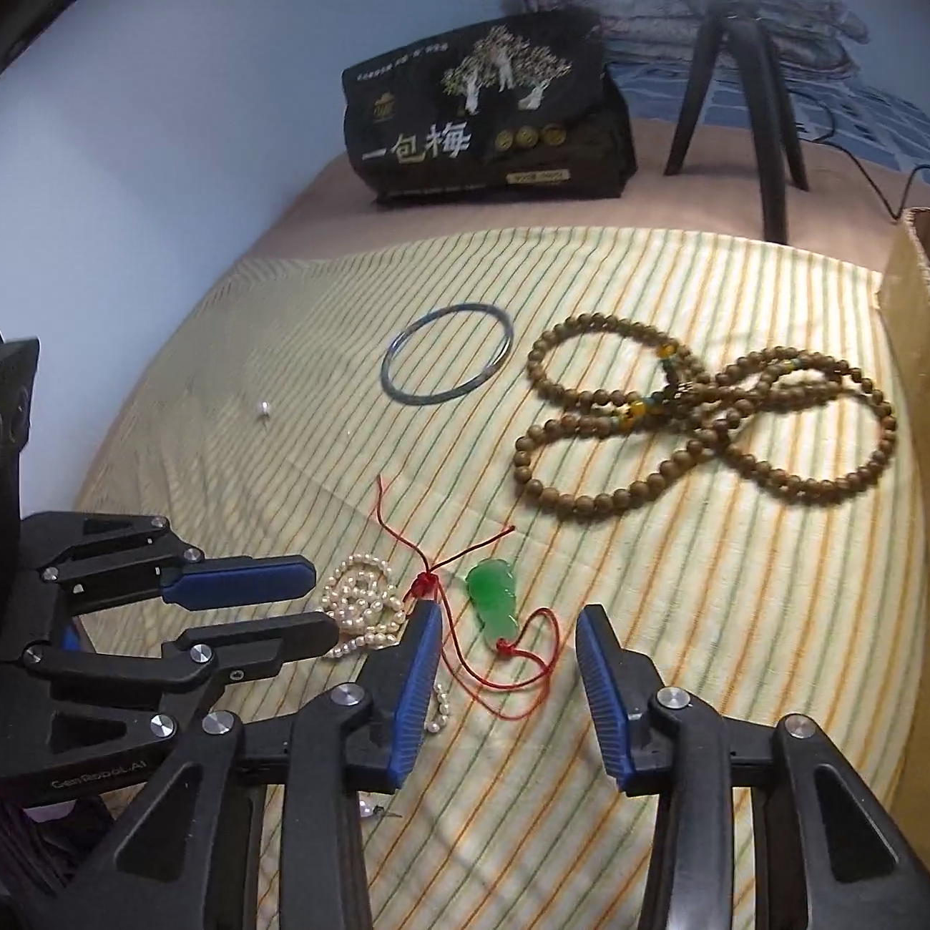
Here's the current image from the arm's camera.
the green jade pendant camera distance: 14.7 centimetres
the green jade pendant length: 2.8 centimetres
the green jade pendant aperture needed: 1.6 centimetres
